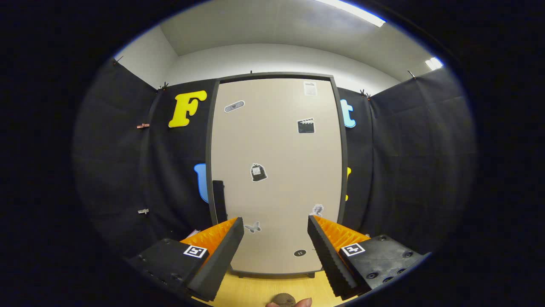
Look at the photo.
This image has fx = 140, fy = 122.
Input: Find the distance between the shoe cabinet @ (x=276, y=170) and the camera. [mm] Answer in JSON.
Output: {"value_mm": 349}
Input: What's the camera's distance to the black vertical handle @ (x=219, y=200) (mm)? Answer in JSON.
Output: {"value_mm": 338}
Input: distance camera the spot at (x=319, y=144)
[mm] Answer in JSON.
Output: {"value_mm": 348}
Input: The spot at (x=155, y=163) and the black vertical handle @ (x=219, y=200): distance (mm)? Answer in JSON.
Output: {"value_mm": 707}
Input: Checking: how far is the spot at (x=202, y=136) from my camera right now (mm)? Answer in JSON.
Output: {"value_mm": 778}
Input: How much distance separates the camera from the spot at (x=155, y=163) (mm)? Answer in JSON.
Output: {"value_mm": 655}
